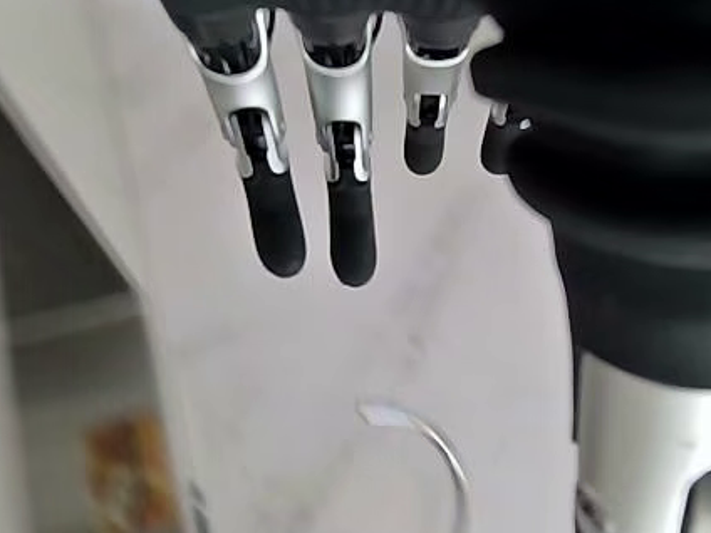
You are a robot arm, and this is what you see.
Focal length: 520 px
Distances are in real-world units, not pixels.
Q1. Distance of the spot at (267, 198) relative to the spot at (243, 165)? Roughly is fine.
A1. 12 mm.

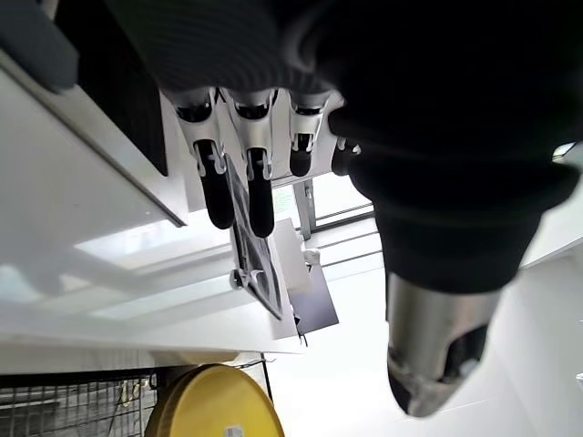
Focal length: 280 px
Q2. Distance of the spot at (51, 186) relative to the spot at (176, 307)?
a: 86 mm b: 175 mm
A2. a

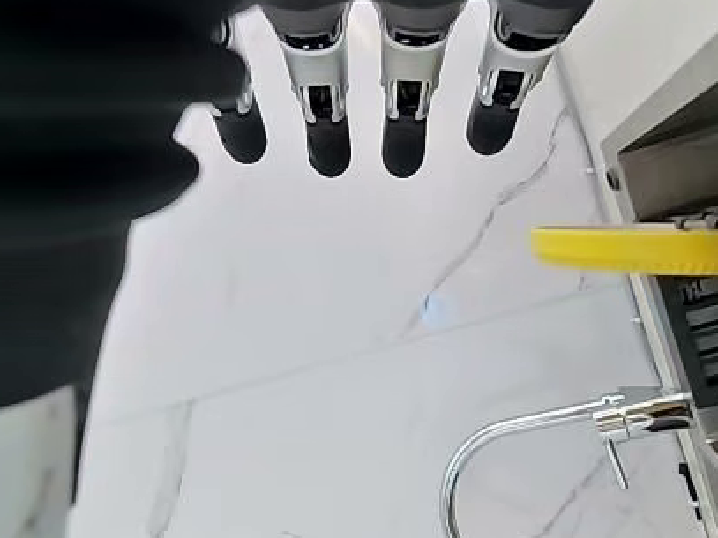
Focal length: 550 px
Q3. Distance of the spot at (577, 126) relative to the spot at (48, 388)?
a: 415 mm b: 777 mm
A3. b

